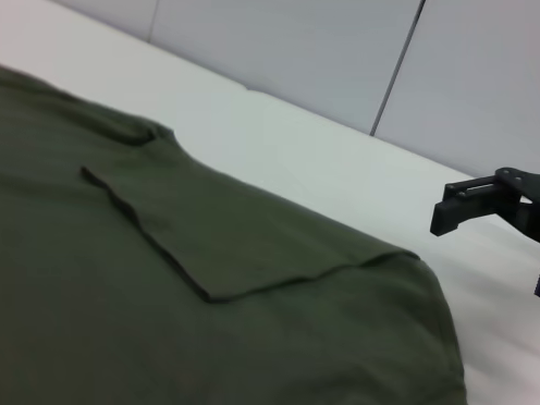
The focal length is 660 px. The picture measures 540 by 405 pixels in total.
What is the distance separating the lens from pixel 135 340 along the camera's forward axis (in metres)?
0.329

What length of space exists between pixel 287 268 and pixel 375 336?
77mm

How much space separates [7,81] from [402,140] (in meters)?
0.478

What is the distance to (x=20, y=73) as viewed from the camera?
2.132 feet

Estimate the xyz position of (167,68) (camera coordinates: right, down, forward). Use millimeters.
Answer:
(-137, -180, 876)

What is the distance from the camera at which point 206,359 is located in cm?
33.1

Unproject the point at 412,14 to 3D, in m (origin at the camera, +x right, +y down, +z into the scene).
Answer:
(0.171, -0.227, 0.808)

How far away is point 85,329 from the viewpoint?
1.067 ft

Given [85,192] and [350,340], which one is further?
[85,192]

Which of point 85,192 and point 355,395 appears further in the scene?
point 85,192

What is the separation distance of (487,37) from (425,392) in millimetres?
536

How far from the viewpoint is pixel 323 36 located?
861 mm

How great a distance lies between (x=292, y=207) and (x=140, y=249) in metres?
0.164

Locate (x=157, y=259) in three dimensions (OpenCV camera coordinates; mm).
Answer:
(-70, 35, 408)

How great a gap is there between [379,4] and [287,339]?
1.856 feet

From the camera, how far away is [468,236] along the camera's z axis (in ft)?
2.032

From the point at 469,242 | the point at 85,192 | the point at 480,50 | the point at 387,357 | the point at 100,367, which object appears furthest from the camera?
the point at 480,50

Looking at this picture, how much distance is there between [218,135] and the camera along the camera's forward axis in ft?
2.212

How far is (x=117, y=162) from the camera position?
20.66 inches

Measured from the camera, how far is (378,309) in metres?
0.429

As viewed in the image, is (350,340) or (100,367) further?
(350,340)

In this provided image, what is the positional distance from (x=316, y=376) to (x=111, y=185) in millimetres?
219

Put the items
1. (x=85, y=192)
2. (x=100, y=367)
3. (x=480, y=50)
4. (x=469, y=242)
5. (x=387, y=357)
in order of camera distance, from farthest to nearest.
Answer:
(x=480, y=50) → (x=469, y=242) → (x=85, y=192) → (x=387, y=357) → (x=100, y=367)
